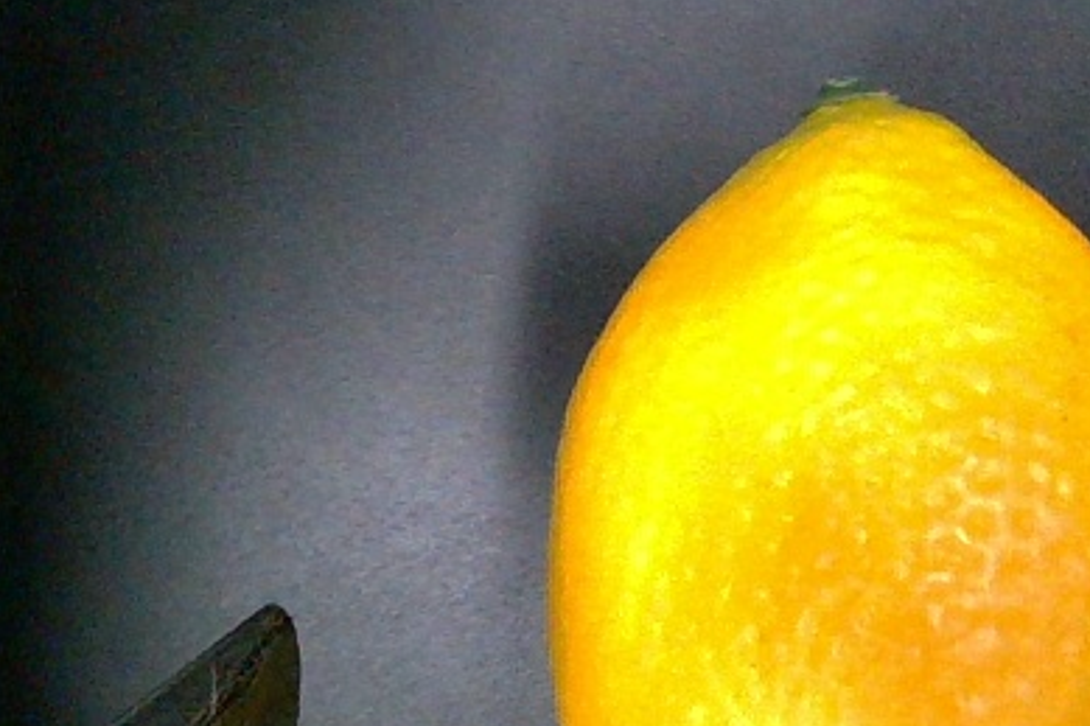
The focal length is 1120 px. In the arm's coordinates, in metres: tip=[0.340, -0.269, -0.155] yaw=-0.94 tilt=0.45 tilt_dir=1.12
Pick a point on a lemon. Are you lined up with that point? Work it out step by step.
Lemon: at (889, 533)
Going straight down, the gripper lands at: (752, 656)
Error right in the image ≈ 0.011 m
Error up in the image ≈ 0.015 m
Image right, in the arm's axes = (cos(yaw), sin(yaw)) = (cos(-0.94), sin(-0.94)) = (0.590, -0.808)
Image up, in the arm's axes = (-sin(yaw), cos(yaw)) = (0.808, 0.590)
Move = error right × image right + error up × image up = 0.011 × (0.590, -0.808) + 0.015 × (0.808, 0.590) = (0.019, 0.000) m
Goal = tip + move = (0.340, -0.269) + (0.019, 0.000) = (0.359, -0.269) m
Distance to move = √(0.019² + 0.000²) = 0.019 m
Lined up (within 0.02 m)? 0.019 < 0.02, so yes
